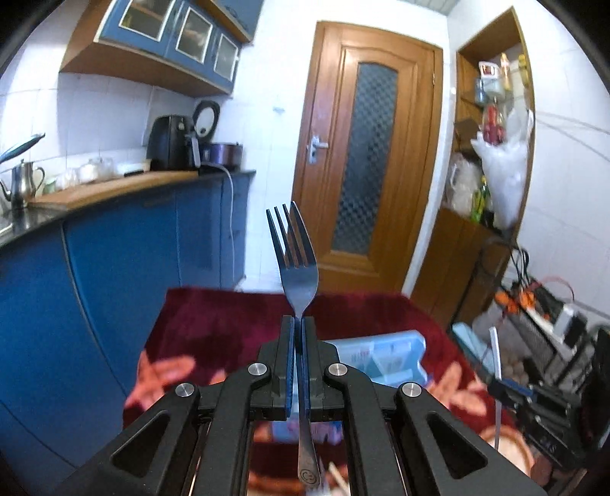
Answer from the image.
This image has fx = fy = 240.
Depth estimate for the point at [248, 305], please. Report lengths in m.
About 0.461 meters.
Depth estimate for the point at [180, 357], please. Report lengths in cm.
I'd say 30.6 centimeters.
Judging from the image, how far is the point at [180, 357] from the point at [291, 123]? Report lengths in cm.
Around 140.6 centimeters, point to point.
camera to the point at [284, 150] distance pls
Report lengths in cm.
The depth is 136.0 centimeters.
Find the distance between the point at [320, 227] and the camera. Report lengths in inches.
The point at [320, 227] sits about 58.9 inches away.
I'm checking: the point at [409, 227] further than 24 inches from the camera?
yes
